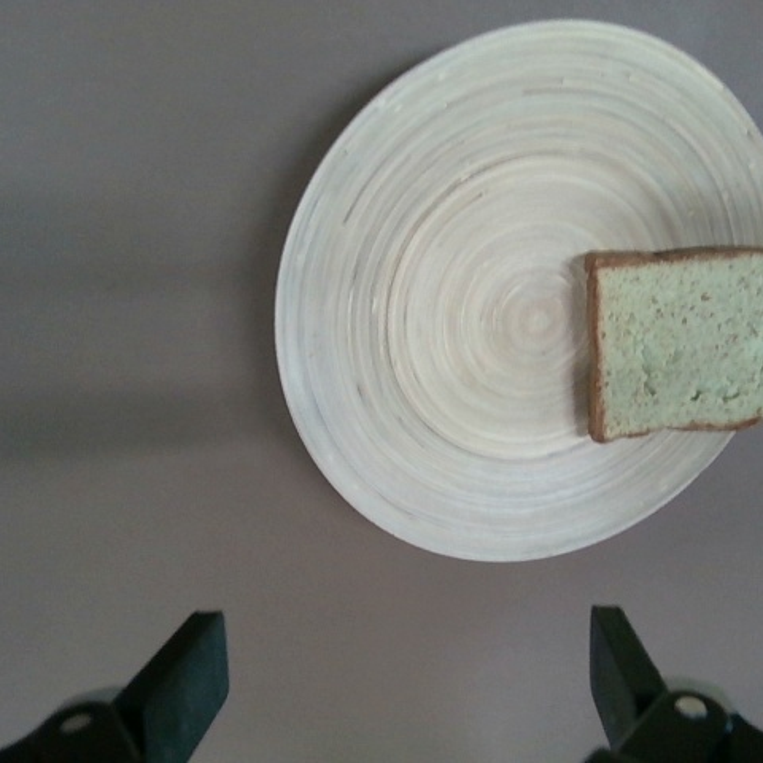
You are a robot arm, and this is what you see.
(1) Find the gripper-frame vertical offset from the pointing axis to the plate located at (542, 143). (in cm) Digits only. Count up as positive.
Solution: 17.6
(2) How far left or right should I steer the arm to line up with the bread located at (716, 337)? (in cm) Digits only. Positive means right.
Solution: 16.6
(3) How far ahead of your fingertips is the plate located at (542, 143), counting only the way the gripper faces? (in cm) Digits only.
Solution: 17.3
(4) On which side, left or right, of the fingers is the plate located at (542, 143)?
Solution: right
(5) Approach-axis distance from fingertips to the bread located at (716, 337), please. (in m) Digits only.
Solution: 0.204
